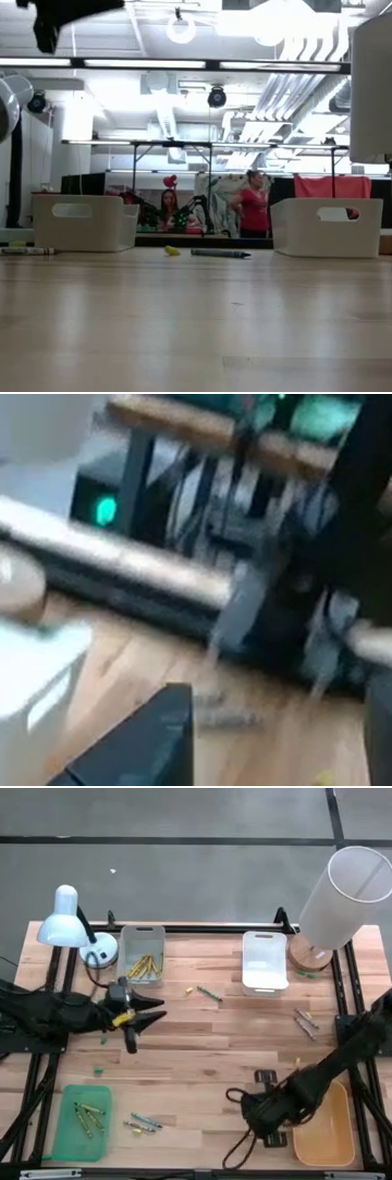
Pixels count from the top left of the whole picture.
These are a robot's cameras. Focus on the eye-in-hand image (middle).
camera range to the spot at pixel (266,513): 3037 millimetres
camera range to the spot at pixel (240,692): 645 millimetres
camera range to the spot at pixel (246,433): 1689 millimetres
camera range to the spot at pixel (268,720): 615 millimetres
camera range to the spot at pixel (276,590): 668 millimetres
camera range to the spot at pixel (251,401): 1843 millimetres
